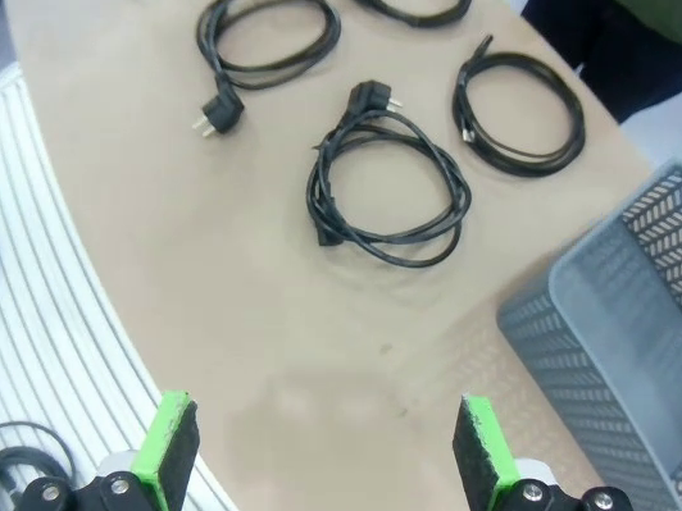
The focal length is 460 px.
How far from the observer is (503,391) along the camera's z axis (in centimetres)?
40.2

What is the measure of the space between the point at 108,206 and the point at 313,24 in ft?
1.017

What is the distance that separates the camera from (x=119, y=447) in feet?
1.620

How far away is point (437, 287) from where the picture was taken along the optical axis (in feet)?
1.398

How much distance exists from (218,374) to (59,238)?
35.7cm

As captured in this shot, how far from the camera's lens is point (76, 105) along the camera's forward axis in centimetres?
46.2

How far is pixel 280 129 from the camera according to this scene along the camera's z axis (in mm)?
464

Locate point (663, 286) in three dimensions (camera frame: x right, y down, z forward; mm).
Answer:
(364, 31, 438)

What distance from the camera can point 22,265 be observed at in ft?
1.817

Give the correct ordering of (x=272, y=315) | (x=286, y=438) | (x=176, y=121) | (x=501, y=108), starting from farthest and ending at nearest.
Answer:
1. (x=501, y=108)
2. (x=176, y=121)
3. (x=272, y=315)
4. (x=286, y=438)

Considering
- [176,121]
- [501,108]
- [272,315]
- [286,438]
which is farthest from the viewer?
[501,108]

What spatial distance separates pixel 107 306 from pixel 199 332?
22.2cm

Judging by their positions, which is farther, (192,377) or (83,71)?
(83,71)

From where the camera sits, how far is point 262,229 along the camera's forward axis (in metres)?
0.431

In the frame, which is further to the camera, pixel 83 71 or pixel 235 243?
pixel 83 71

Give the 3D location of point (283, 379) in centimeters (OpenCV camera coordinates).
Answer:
(-5.0, 10.8, 39.4)

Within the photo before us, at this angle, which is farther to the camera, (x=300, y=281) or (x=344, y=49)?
(x=344, y=49)

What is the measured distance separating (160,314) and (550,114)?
18.68 inches

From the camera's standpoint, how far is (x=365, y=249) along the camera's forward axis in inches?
15.57

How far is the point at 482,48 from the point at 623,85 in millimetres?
446

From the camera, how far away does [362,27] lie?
51.1 cm

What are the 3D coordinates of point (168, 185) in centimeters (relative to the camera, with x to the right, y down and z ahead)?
(-17.2, -7.1, 44.0)

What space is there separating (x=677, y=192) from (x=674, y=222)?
0.118 feet
